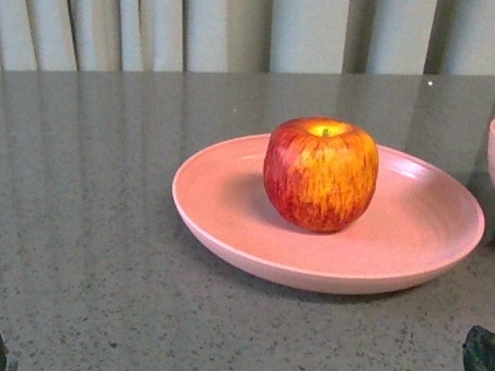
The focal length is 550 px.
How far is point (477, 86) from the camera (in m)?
0.670
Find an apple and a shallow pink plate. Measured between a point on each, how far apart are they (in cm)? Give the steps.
Apple: pixel (320, 167), depth: about 31.7 cm
Shallow pink plate: pixel (420, 225), depth: about 35.4 cm
Offset across the image: about 8.2 cm
Depth offset = 35.4 - 31.7 = 3.7 cm
Total distance = sqrt(offset across the image^2 + depth offset^2) = sqrt(8.2^2 + 3.7^2) = 9.0 cm
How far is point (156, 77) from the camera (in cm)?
69.9
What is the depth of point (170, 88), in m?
0.658
